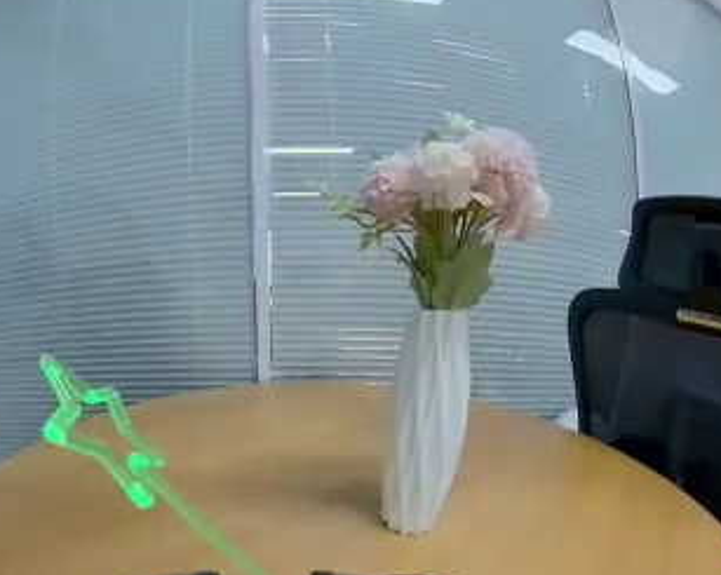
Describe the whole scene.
A white ridged vase holding pale pink and white flowers stands on a round wooden table. A green translucent star shape on a stick is at the lower left, and a black office chair is at the right. Behind the table are glass panels with horizontal blinds.

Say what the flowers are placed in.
In a white vase

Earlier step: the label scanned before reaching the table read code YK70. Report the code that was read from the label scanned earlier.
The label's code was YK70.

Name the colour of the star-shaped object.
Bright green

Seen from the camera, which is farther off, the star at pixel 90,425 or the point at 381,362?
point at 381,362

